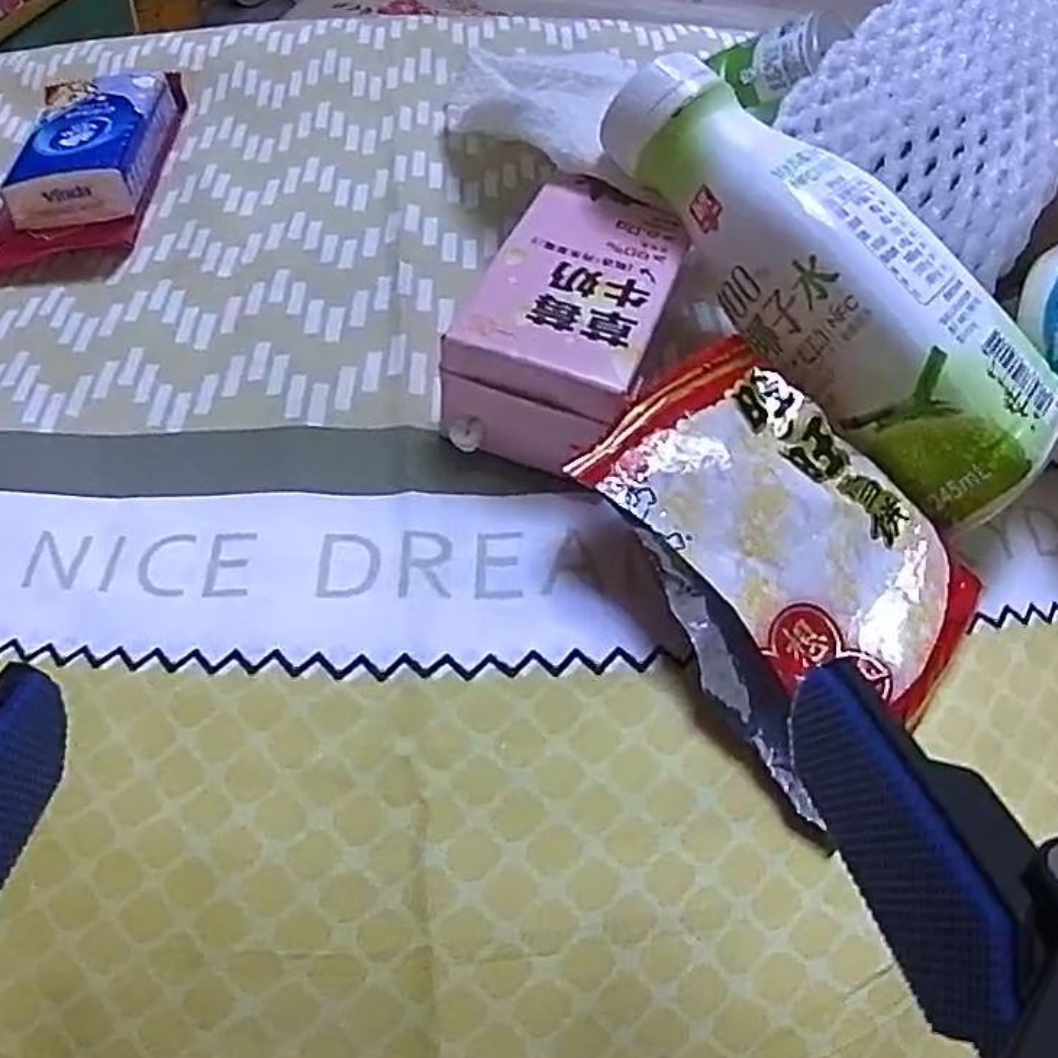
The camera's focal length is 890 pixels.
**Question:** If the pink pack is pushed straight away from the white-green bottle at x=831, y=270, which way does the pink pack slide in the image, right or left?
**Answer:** left

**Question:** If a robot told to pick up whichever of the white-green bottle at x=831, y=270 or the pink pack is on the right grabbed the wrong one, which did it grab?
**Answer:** the pink pack

